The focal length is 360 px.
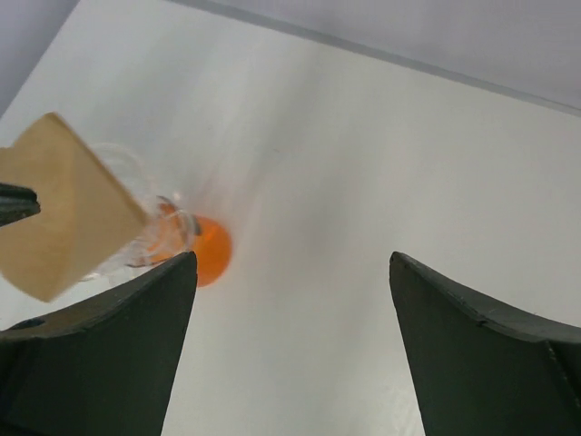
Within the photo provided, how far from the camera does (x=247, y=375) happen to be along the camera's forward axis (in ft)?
1.33

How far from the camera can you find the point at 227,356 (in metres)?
0.42

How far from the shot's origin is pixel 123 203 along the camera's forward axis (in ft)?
0.76

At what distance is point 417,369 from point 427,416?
0.046 ft

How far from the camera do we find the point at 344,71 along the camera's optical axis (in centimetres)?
48.8

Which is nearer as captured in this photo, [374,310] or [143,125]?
[374,310]

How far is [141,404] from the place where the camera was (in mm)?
97

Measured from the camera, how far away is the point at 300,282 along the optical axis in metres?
0.42

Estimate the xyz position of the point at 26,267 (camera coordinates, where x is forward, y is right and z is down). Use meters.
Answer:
(0.231, -0.176, 0.031)

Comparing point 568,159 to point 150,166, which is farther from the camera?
point 150,166

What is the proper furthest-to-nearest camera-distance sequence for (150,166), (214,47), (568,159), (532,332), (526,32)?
(214,47), (150,166), (568,159), (526,32), (532,332)

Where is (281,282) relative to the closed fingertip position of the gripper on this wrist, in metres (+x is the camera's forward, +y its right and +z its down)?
(0.279, -0.014, 0.057)

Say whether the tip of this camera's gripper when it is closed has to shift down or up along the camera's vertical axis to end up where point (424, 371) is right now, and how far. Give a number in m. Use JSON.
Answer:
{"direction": "down", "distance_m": 0.030}

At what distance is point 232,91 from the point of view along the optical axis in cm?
50.9

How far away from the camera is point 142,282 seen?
4.18 inches

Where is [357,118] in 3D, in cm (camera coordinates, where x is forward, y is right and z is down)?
(46.8, 8.2, -13.4)

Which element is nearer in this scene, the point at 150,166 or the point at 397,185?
the point at 397,185

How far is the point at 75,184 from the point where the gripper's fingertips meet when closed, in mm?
179

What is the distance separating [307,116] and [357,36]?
0.456 feet

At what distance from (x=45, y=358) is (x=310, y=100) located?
469 millimetres

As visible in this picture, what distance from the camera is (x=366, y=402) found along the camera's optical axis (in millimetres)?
381

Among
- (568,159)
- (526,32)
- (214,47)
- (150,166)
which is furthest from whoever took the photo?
(214,47)

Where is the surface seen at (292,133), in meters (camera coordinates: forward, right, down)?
(0.477, -0.003, -0.116)

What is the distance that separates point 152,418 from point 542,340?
103mm

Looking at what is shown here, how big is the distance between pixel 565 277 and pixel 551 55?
0.24 meters

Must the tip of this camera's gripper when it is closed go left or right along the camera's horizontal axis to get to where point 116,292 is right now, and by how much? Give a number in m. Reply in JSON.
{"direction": "left", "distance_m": 0.049}

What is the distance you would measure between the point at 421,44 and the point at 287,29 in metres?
0.20
